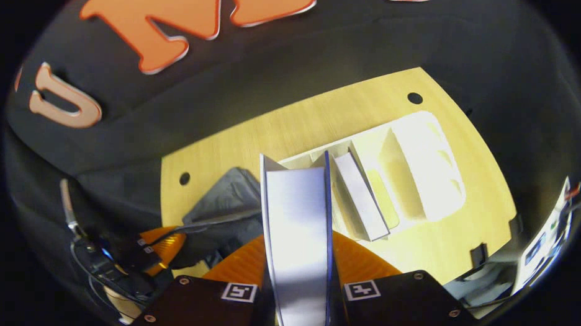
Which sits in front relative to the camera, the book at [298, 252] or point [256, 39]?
book at [298, 252]
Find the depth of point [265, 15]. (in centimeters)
28.9
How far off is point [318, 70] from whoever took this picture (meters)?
0.540
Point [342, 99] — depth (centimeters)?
64.4
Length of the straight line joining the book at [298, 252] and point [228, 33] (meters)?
0.444
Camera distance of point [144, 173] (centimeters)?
80.9
